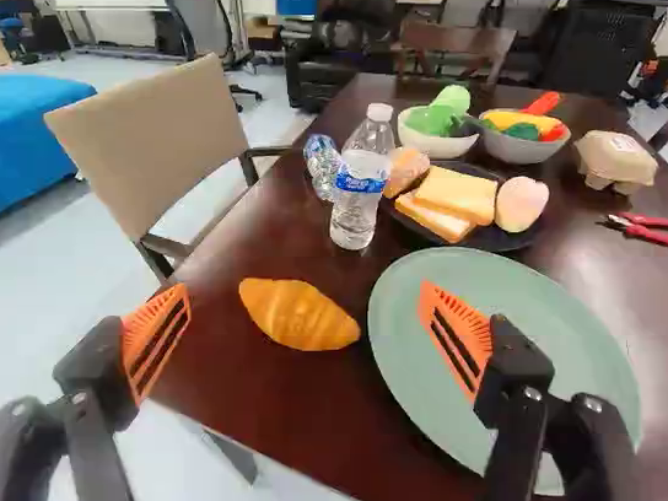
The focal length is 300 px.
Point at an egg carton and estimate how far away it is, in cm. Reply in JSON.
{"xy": [618, 162], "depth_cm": 50.1}
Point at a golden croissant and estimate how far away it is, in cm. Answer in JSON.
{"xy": [299, 314], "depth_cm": 30.0}
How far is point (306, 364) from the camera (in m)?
0.304
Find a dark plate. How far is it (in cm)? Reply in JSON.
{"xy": [497, 238], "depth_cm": 43.3}
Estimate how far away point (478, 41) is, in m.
1.009
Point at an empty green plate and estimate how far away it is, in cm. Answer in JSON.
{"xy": [427, 371], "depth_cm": 29.3}
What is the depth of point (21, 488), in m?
0.083
